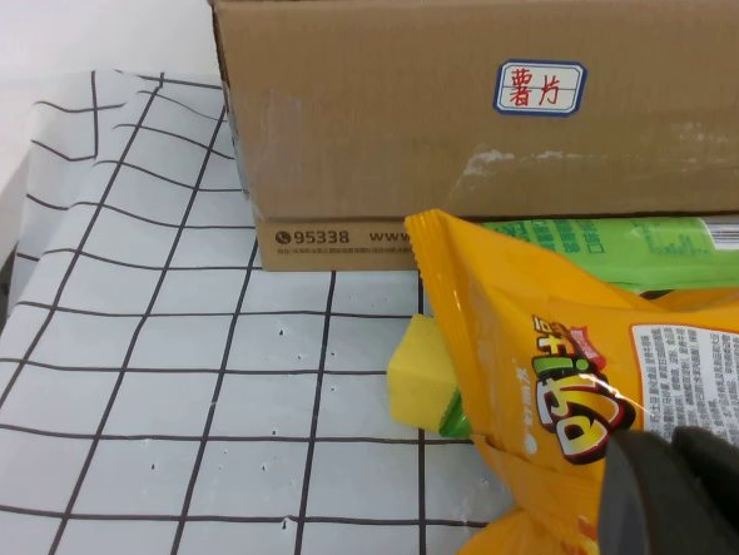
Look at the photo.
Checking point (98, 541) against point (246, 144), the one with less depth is point (98, 541).
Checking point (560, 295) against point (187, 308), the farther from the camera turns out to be point (187, 308).
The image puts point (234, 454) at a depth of 0.328 m.
